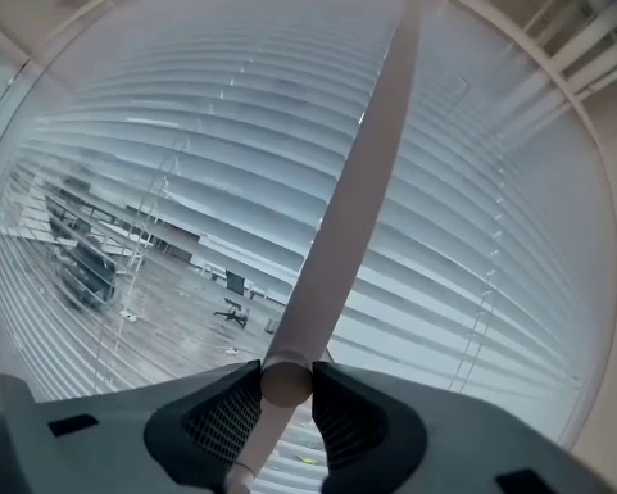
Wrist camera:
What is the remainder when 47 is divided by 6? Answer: The remainder is 5.
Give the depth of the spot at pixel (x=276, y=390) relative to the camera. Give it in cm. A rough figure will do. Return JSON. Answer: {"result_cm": 8}
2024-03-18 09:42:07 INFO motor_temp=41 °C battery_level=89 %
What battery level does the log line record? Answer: The log line records a battery level of 89 %.
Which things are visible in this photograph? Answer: The photograph shows a gripper with two dark fingers, horizontal blinds, hanging cords, a long pale bar, and a room with office chairs.
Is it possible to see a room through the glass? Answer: Yes, it is.
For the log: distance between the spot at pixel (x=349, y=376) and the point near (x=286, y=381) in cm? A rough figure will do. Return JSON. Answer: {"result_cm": 3}
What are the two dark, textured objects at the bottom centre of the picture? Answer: The fingers of the gripper
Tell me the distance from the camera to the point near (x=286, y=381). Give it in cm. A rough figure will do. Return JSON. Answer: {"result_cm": 8}
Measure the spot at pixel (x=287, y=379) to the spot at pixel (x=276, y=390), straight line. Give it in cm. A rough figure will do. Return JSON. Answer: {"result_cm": 1}
